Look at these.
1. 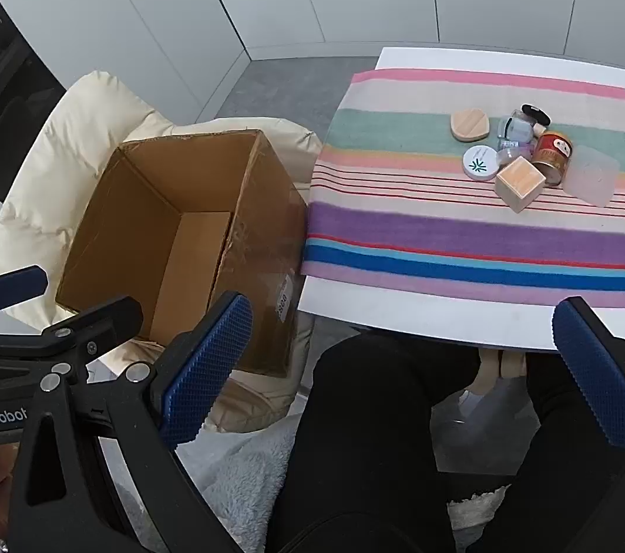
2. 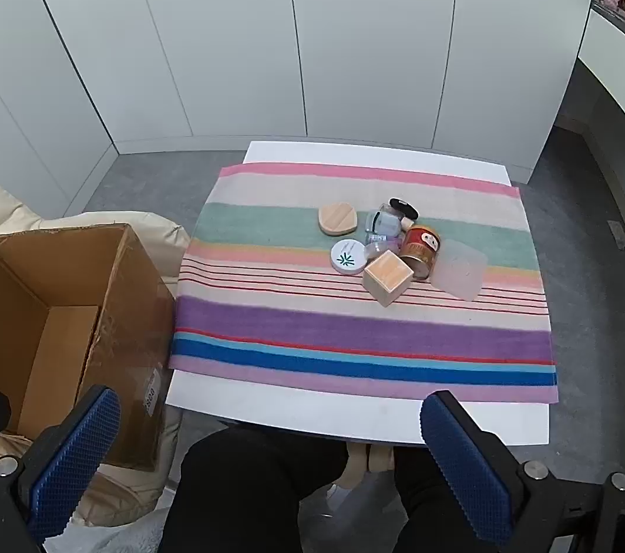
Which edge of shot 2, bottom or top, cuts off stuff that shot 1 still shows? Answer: bottom
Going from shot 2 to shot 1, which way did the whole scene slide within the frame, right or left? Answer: right
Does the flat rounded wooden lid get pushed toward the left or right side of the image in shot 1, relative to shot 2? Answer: right
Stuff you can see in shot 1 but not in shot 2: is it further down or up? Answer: down
